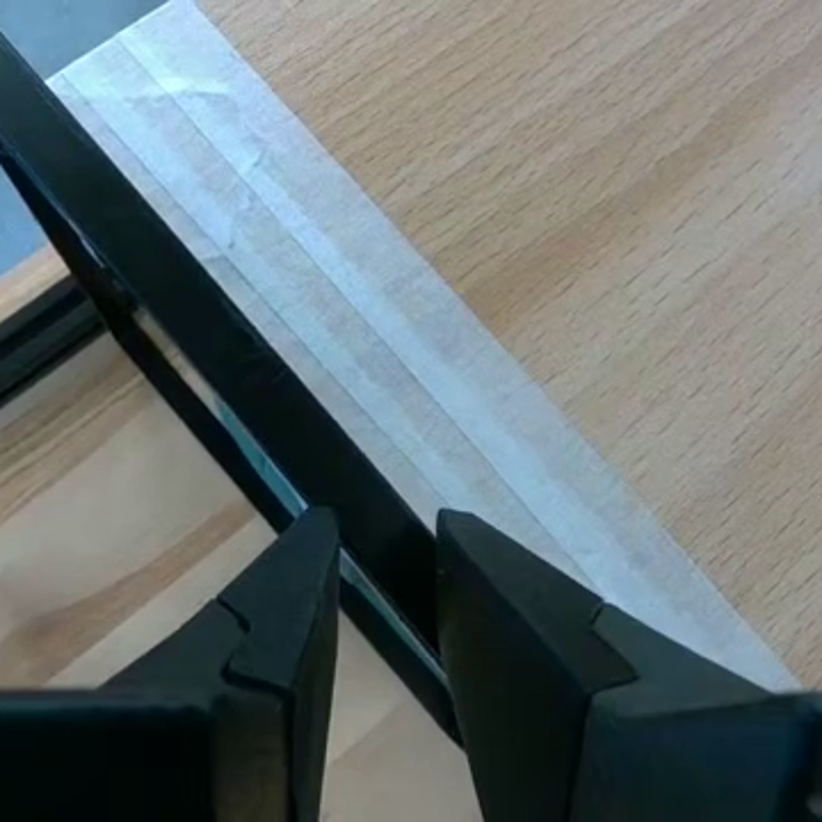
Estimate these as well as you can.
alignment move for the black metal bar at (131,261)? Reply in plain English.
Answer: The offset is 4.2cm to the left and 3.8cm up.
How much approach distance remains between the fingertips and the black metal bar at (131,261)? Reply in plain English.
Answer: Approx. 2.3cm.
